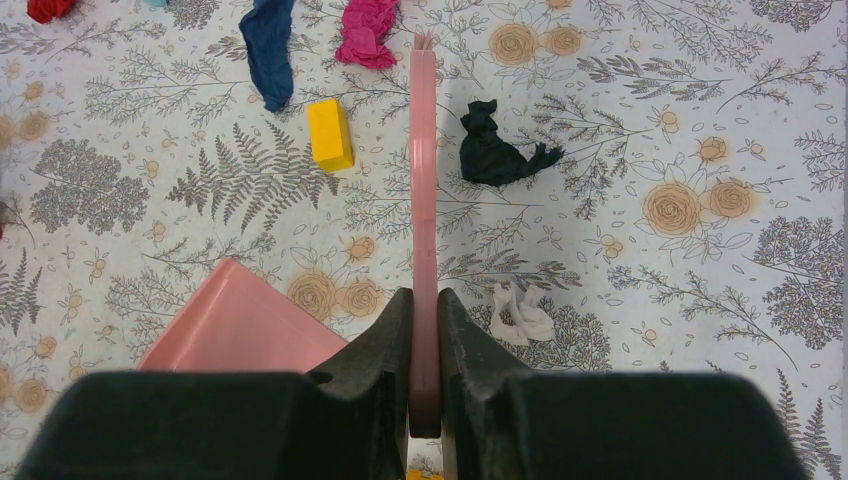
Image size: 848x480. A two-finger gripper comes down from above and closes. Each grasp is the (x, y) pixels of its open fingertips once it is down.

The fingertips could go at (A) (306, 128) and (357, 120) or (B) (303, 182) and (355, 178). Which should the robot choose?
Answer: A

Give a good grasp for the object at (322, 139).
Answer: [[306, 147], [361, 133]]

